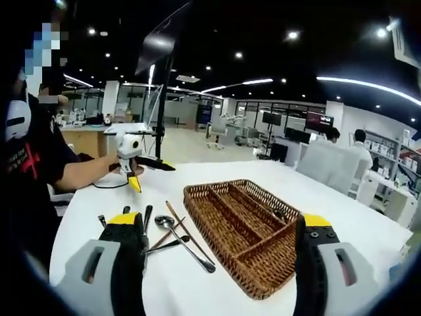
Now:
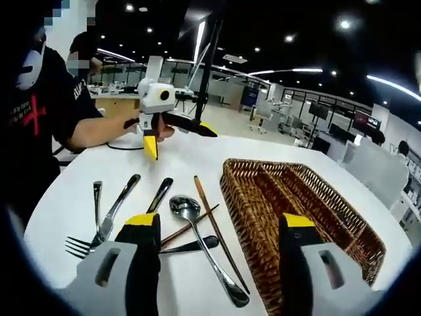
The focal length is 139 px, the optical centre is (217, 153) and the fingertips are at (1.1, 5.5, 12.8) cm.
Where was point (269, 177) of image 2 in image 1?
[215, 194]
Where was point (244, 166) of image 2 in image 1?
[198, 189]
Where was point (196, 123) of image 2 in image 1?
[159, 162]
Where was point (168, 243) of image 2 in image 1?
[159, 244]
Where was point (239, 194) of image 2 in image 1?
[195, 209]
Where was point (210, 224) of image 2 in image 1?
[182, 229]
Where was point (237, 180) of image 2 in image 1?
[195, 199]
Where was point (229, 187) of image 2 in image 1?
[190, 205]
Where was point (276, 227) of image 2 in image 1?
[225, 225]
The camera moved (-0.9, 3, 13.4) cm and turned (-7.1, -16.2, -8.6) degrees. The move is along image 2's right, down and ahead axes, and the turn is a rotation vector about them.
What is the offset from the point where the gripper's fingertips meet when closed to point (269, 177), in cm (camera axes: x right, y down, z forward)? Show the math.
Match in image 1: (215, 194)
Lens distortion: too large to triangulate
Depth ≈ 25.5 cm
Right of the camera ≈ 10.1 cm
Down from the camera ≈ 4.7 cm
Offset = (right, down, depth) - fingertips = (10.1, 4.7, 25.5) - (1.1, 5.5, 12.8) = (9.0, -0.8, 12.7) cm
Between the fingers? no
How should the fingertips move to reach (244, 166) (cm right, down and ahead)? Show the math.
Match in image 1: (198, 189)
Lens distortion: too large to triangulate
Depth ≈ 29.2 cm
Right of the camera = (x - centre x) * depth / focal length = (244 - 217) * 29.2 / 139 = 5.7 cm
Down from the camera = (y - centre y) * depth / focal length = (166 - 153) * 29.2 / 139 = 2.7 cm
Offset = (right, down, depth) - fingertips = (5.7, 2.7, 29.2) - (1.1, 5.5, 12.8) = (4.6, -2.8, 16.4) cm
Between the fingers? no
